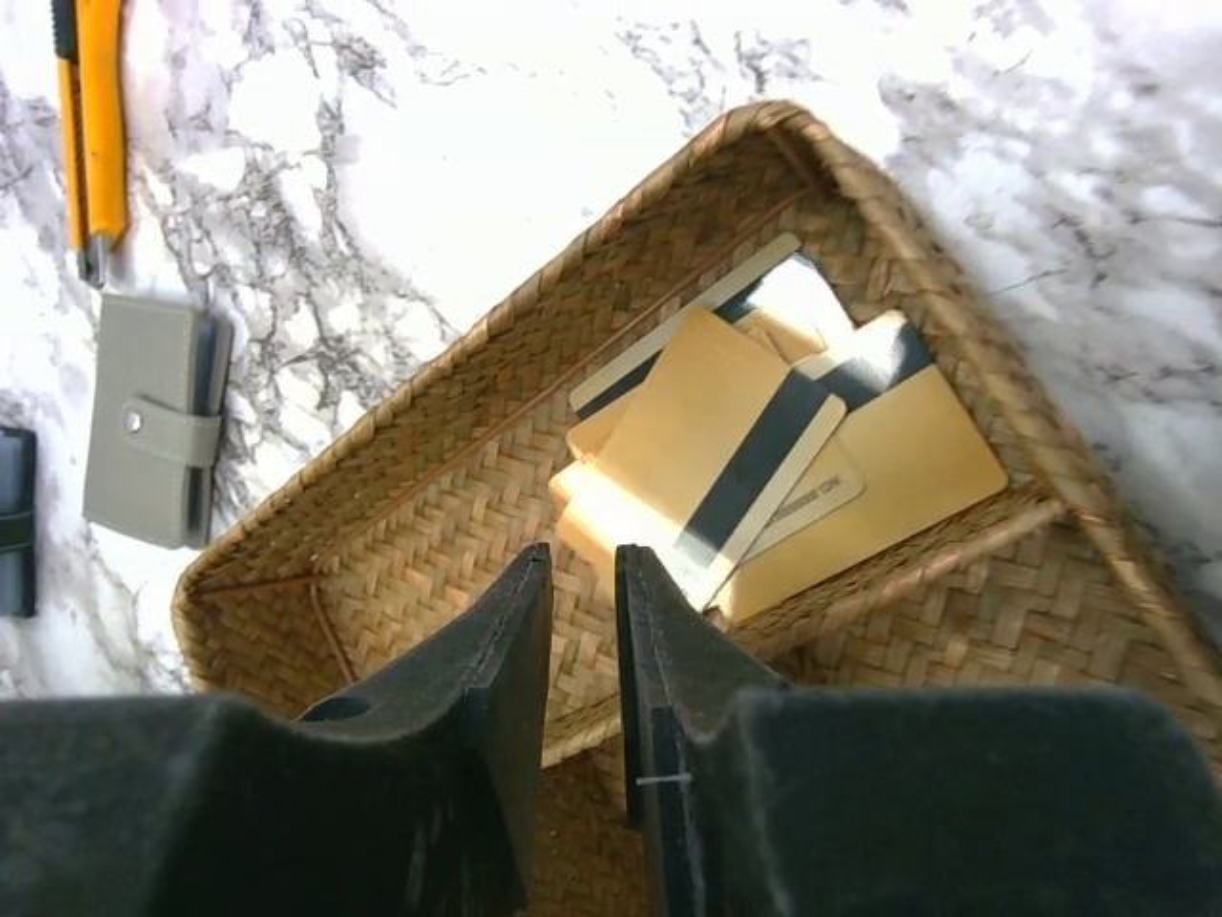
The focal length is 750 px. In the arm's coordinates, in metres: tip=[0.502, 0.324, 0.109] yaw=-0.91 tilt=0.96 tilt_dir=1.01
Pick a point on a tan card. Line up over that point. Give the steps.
Tan card: at (722, 428)
Spot straight below the gripper: (716, 531)
Error right in the picture ≈ 0.003 m
Error up in the picture ≈ 0.030 m
Picture right, in the arm's axes = (cos(yaw), sin(yaw)) = (cos(-0.91), sin(-0.91)) = (0.614, -0.790)
Picture up, in the arm's axes = (-sin(yaw), cos(yaw)) = (0.790, 0.614)
Move = error right * picture right + error up * picture up = 0.003 * (0.614, -0.790) + 0.030 * (0.790, 0.614) = (0.026, 0.016) m
Goal = tip + move = (0.502, 0.324) + (0.026, 0.016) = (0.528, 0.340) m
Length of the move = sqrt(0.026^2 + 0.016^2) = 0.031 m
Lined up already (within 0.02 m)? 0.031 >= 0.02, so no
